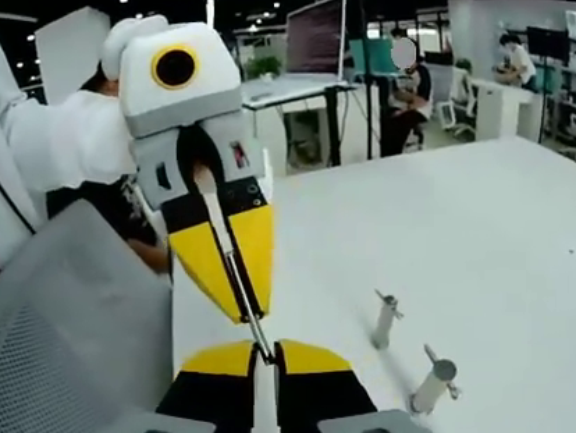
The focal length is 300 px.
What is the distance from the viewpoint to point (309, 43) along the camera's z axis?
0.773 meters

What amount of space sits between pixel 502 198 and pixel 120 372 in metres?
0.668

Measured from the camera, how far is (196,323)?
0.999 ft

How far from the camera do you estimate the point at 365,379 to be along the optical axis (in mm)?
232

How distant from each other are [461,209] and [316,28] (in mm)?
622

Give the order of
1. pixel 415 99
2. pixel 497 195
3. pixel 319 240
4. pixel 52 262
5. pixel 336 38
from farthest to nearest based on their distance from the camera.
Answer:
1. pixel 415 99
2. pixel 336 38
3. pixel 497 195
4. pixel 319 240
5. pixel 52 262

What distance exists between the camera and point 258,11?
179.17 inches

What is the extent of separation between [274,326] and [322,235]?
176mm

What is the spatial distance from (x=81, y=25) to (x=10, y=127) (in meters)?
4.652

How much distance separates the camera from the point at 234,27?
464.1cm

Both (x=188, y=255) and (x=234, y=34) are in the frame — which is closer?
(x=188, y=255)

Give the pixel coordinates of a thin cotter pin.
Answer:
(242,290)

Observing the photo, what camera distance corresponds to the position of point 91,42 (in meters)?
3.069

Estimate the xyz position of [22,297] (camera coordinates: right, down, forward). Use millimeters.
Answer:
(-212, 69, 161)

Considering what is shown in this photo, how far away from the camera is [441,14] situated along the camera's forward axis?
4.172m

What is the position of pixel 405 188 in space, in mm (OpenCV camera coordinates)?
(231, -53, 546)

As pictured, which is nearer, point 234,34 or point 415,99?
point 415,99

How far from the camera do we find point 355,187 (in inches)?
22.40
